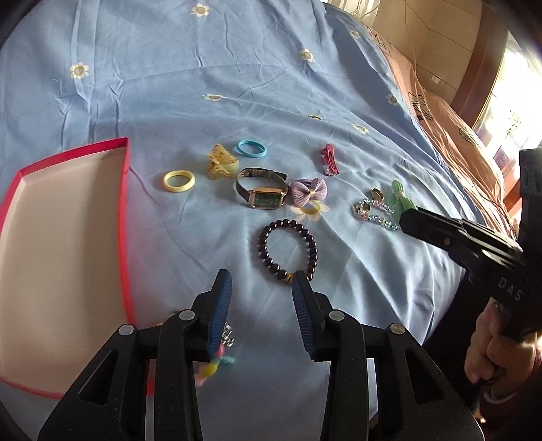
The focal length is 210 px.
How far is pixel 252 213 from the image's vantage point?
21.6cm

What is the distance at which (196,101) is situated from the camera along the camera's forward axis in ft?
1.120

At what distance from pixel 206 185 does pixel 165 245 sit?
0.288 feet

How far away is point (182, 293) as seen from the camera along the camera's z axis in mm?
153

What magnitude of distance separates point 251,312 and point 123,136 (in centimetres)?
32.1

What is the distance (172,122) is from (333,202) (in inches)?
10.53

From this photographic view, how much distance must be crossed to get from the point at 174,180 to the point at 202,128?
11.2 cm

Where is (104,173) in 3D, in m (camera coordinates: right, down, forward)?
(-0.200, -0.063, 0.207)

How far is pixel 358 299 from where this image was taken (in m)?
0.162

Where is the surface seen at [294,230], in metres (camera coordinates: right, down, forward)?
(0.034, 0.008, 0.210)

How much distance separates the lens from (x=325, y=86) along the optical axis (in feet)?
1.608

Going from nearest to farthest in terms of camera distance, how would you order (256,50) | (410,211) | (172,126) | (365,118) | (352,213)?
(410,211)
(352,213)
(172,126)
(256,50)
(365,118)

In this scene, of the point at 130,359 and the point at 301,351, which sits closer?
the point at 130,359

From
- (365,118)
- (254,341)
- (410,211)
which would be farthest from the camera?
(365,118)

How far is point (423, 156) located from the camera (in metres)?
0.474

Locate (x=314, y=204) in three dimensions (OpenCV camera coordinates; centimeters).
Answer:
(6.2, -2.1, 23.7)

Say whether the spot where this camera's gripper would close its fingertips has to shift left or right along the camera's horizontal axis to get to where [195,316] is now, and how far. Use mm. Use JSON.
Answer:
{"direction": "left", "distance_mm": 26}

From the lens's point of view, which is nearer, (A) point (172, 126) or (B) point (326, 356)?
(B) point (326, 356)

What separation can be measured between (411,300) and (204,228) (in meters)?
0.223

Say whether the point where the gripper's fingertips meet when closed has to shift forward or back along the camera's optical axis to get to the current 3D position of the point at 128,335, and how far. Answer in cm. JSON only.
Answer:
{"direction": "back", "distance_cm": 6.9}

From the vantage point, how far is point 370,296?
0.535 feet

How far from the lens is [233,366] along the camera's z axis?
0.406 ft

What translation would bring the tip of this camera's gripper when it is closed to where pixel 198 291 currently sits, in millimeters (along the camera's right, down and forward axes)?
(-50, 20, 26)

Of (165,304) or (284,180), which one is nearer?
(165,304)

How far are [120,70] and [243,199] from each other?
1.379 feet

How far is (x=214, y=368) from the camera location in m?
0.119

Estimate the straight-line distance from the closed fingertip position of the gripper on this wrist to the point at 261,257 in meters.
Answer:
0.053
